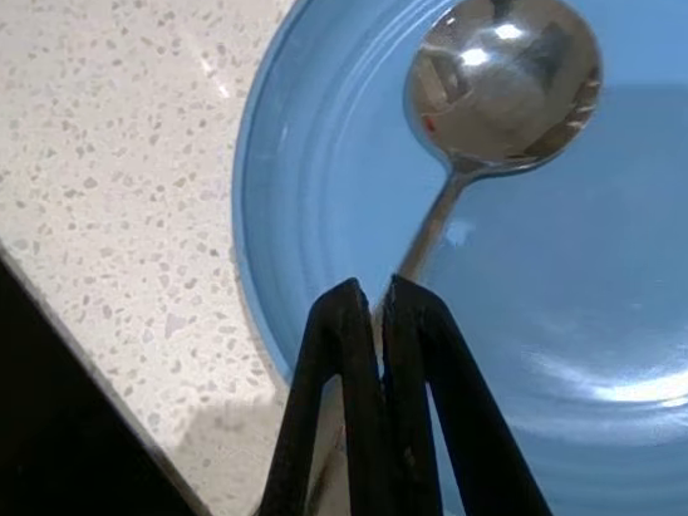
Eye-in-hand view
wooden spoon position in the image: not in view
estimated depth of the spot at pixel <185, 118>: 271 millimeters
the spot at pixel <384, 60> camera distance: 250 millimeters
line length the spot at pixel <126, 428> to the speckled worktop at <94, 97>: 115 millimeters
